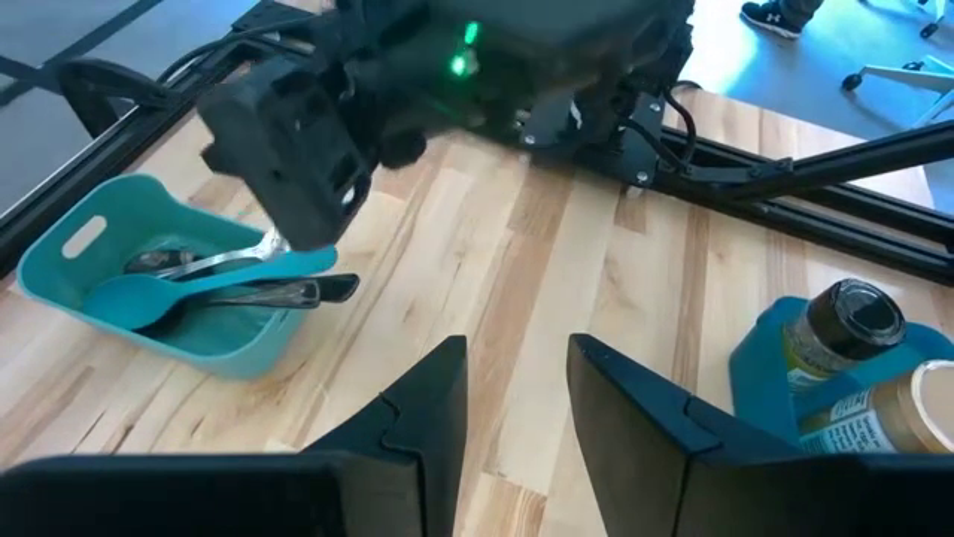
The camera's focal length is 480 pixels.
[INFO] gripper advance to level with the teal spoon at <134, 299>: 19 cm
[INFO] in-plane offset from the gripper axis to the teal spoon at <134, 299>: Left 24 cm / down 7 cm
